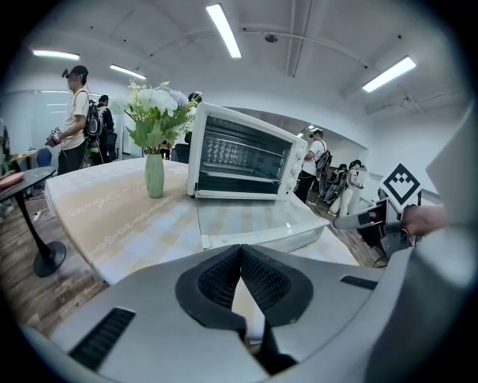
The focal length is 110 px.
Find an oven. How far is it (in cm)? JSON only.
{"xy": [243, 152], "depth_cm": 34.8}
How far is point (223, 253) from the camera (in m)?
0.088
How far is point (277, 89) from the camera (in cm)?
274.2
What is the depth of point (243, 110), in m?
3.366
